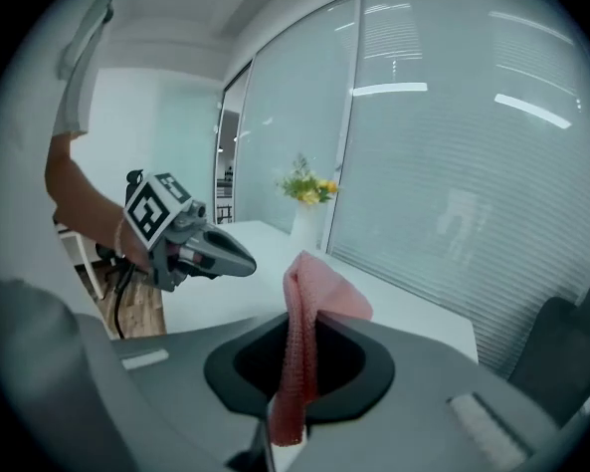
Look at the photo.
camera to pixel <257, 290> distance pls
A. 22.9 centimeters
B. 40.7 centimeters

B

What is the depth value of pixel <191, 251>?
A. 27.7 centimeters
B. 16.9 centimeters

B

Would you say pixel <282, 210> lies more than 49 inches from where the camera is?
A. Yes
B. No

B

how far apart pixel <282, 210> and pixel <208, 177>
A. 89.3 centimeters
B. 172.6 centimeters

B

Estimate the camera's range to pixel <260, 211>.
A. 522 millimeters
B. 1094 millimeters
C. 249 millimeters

B

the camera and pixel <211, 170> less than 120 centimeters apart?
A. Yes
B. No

B

